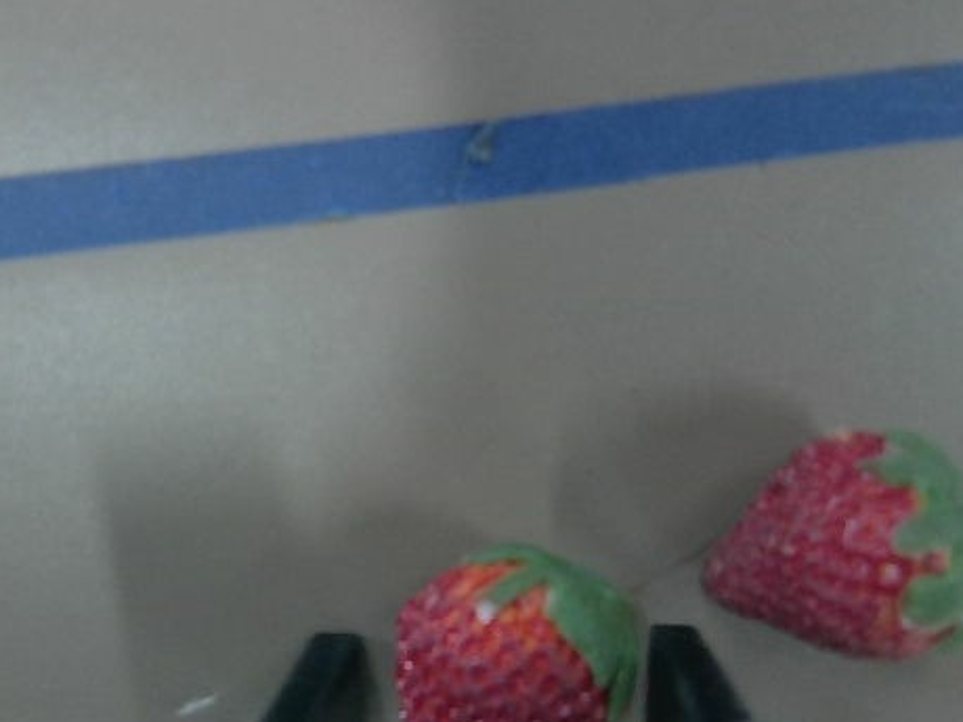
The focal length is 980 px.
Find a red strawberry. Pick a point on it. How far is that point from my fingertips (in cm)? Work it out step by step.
Where the fingertips would meet: at (503, 683), depth: about 15.9 cm
Red strawberry: at (857, 553), depth: about 12.5 cm
Ahead = object depth - fingertip depth = 12.5 - 15.9 = -3.4 cm
Right of the fingertips: about 4.3 cm
Down from the fingertips: about -2.5 cm
Distance = sqrt(ahead^2 + right^2 + down^2) = sqrt((-3.4)^2 + 4.3^2 + (-2.5)^2) = 6.0 cm
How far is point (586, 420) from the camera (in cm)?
14.1
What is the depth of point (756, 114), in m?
0.130
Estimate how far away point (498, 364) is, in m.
0.136
